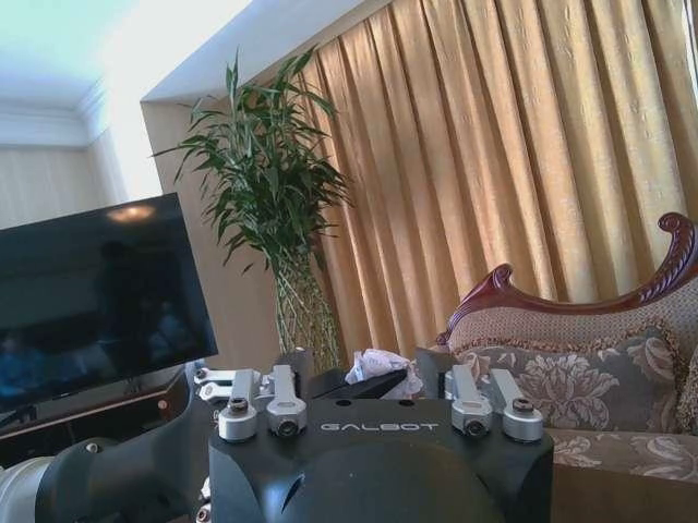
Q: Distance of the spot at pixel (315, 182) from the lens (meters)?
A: Approx. 2.130 meters.
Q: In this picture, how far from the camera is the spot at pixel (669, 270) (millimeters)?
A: Approx. 1349 millimeters.
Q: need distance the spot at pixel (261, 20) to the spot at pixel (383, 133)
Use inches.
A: Approx. 34.0 inches.
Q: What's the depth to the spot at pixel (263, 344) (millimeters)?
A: Approx. 2971 millimeters.
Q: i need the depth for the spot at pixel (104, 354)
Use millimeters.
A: Approx. 2237 millimeters.
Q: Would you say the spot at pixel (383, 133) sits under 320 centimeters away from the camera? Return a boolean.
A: True
